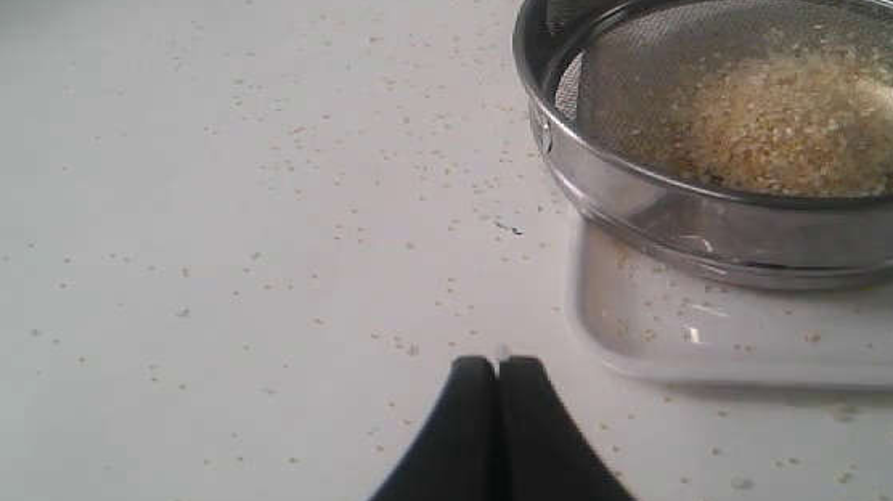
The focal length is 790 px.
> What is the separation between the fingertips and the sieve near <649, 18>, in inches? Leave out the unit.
12.0
